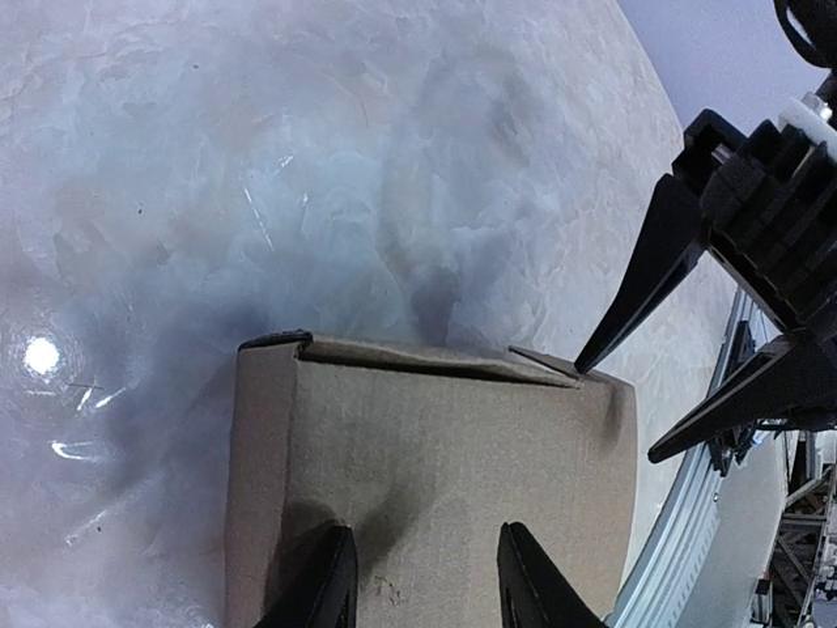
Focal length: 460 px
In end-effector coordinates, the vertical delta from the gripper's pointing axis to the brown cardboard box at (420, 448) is 1.1 cm up.
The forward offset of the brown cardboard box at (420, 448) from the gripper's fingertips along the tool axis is 2.1 cm.
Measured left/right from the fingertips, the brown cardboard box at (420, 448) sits 0.1 cm left.
